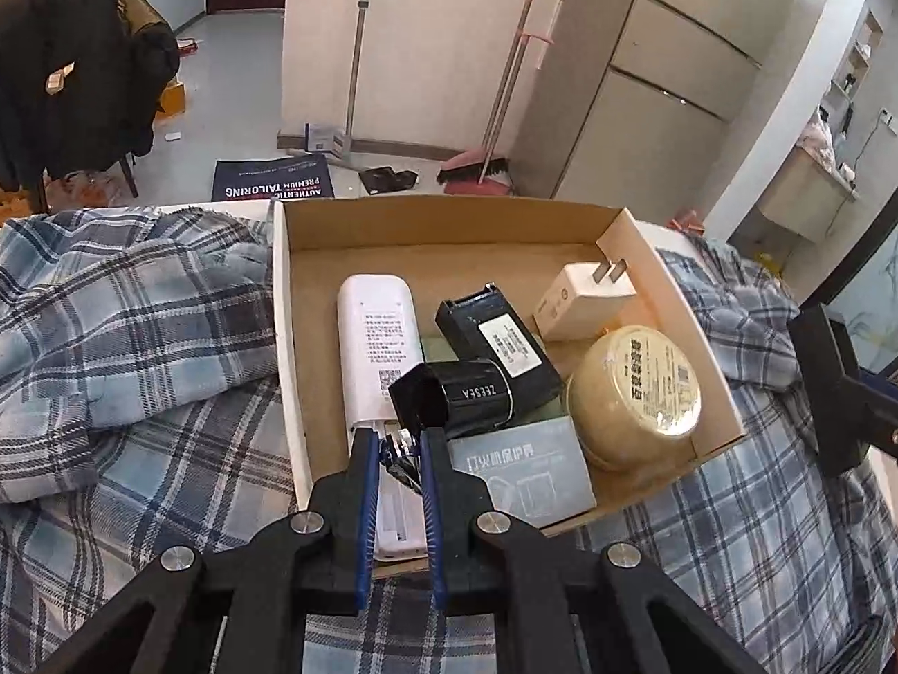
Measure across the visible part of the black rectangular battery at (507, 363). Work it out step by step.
True span ≈ 6.5 cm
Opposite edges: (460, 298), (538, 407)
Apparent span = √((538 − 460)² + (407 − 298)²) = 134 px
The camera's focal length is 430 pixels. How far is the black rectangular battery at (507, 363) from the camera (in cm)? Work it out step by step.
Depth = focal length × true span ÷ apparent span = 430 × 6.5 ÷ 134 = 20.9 cm
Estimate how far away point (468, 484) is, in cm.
9.3
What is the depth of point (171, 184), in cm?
135.9
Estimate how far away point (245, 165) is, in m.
1.455
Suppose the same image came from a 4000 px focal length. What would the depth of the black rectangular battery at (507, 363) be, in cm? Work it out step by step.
Depth = focal length × true span ÷ apparent span = 4000 × 6.5 ÷ 134 = 194.0 cm
